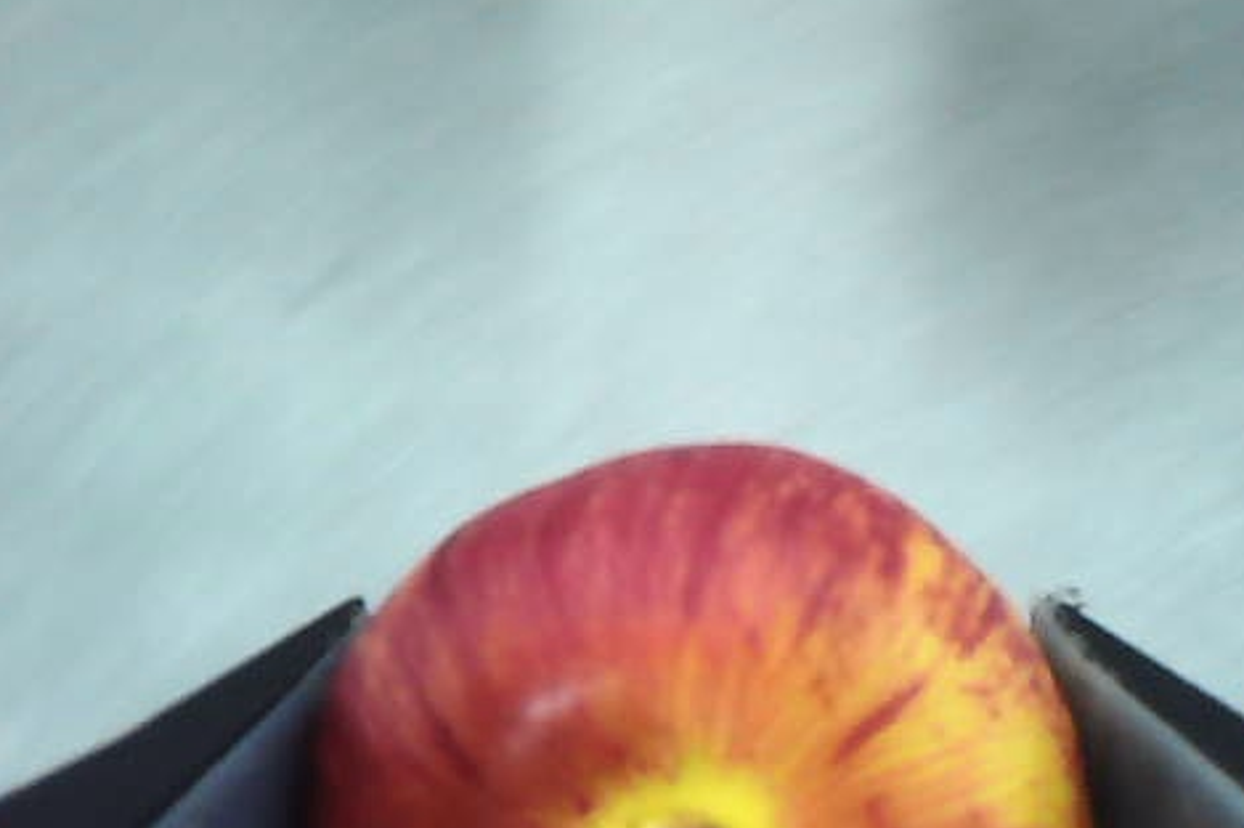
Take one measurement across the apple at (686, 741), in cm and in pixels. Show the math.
Real span ≈ 6.7 cm
Opposite edges: (316, 741), (1075, 741)
Apparent span = 1075 - 316 = 759 px
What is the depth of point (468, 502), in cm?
30.5
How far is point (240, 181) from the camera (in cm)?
30.4
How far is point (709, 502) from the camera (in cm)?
10.3
